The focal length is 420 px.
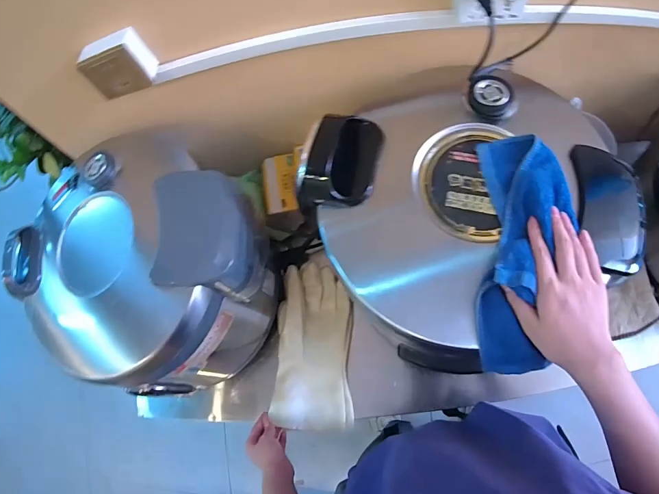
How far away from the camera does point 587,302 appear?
365mm

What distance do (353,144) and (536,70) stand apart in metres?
0.350

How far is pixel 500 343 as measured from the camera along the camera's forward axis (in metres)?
0.412

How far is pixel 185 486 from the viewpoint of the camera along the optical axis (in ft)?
4.976

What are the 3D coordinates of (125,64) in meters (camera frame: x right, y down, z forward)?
(-0.269, -0.231, 0.463)

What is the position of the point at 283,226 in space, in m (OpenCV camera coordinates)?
(-0.091, -0.040, 0.821)

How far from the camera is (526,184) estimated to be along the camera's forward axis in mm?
443

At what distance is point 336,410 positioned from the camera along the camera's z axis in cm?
73.3

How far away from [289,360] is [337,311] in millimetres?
129

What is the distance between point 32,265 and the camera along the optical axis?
1.887ft

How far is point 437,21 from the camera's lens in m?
0.466

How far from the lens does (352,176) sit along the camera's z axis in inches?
22.02

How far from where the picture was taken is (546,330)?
37.4cm

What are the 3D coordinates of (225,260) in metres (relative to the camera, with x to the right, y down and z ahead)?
(-0.131, 0.018, 0.521)
